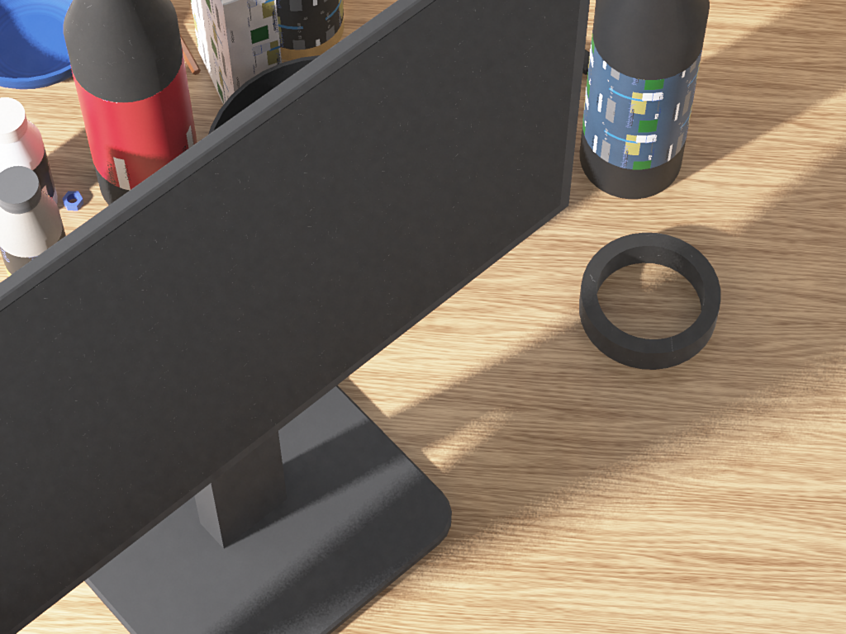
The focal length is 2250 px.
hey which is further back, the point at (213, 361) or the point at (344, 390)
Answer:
Looks like the point at (344, 390).
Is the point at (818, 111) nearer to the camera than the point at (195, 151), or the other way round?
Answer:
I'd say the point at (195, 151).
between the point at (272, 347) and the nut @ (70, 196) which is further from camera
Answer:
The farther one is the nut @ (70, 196).
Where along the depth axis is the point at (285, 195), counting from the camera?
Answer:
1.19 m or so.
